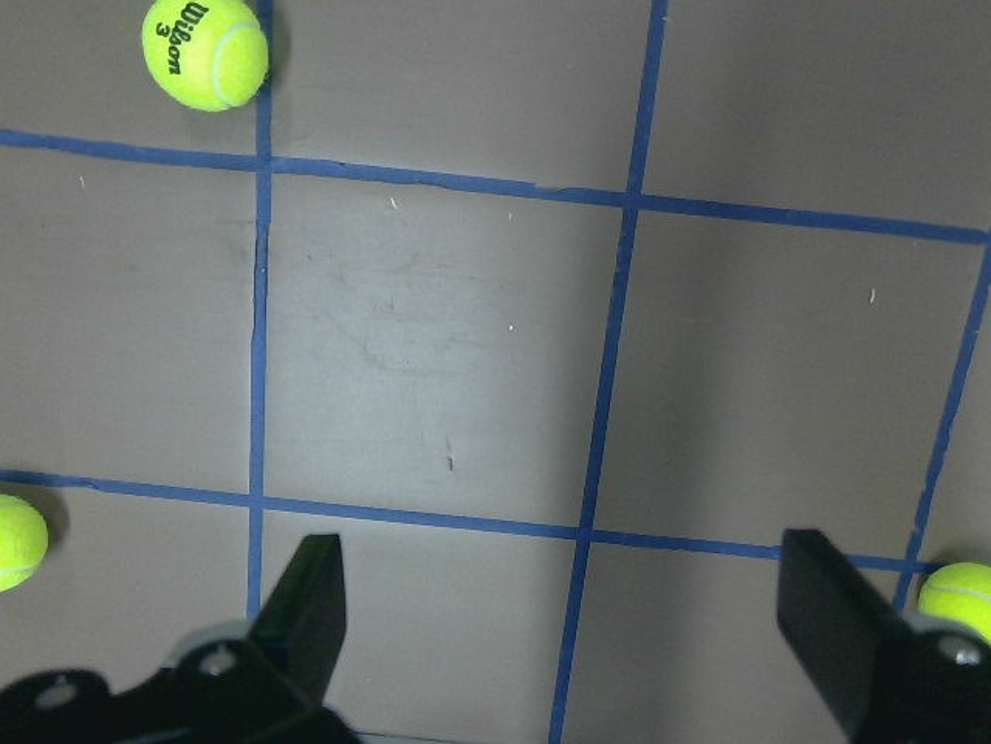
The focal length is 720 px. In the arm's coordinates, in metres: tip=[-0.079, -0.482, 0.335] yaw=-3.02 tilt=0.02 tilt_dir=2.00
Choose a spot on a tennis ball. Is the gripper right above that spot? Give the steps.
Tennis ball: pixel (205, 47)
Going straight down, the gripper lands at: (533, 316)
Gap right in the picture: about -0.176 m
Gap up in the picture: about 0.158 m
Picture right, in the arm's axes = (cos(yaw), sin(yaw)) = (cos(-3.02), sin(-3.02)) = (-0.993, -0.121)
Picture up, in the arm's axes = (-sin(yaw), cos(yaw)) = (0.121, -0.993)
Move = gap right * picture right + gap up * picture up = -0.176 * (-0.993, -0.121) + 0.158 * (0.121, -0.993) = (0.194, -0.136) m
Goal = tip + move = (-0.079, -0.482) + (0.194, -0.136) = (0.115, -0.618) m
Distance to move = sqrt(0.194^2 + (-0.136)^2) = 0.237 m
Lined up (within 0.02 m)? 0.237 >= 0.02, so no
